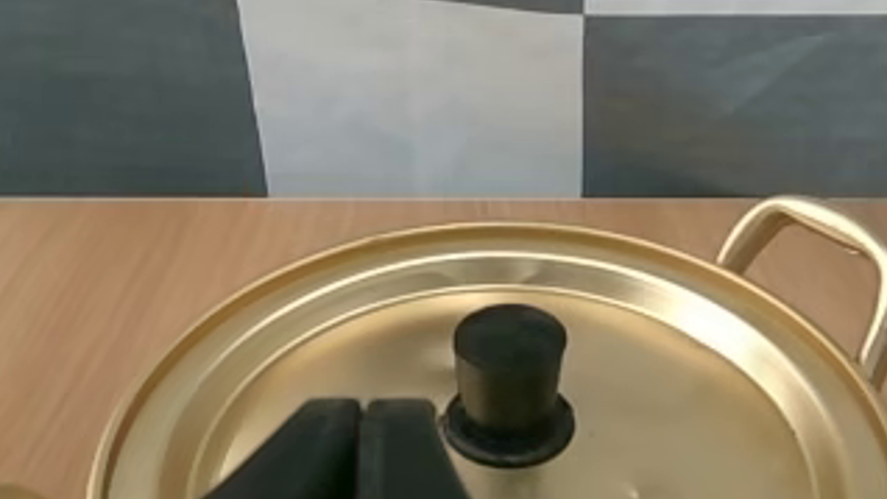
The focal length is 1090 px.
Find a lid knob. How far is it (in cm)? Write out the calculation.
Location: (506, 419)
Edges: (509, 305), (509, 466)
Size in the image = 466 - 305 = 161 px
True size ≈ 3.3 cm
Depth = focal length · true size / size in the image = 1090 · 3.3 / 161 = 22.3 cm
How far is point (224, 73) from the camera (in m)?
0.50
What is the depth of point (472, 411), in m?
0.22
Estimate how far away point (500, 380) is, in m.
0.21
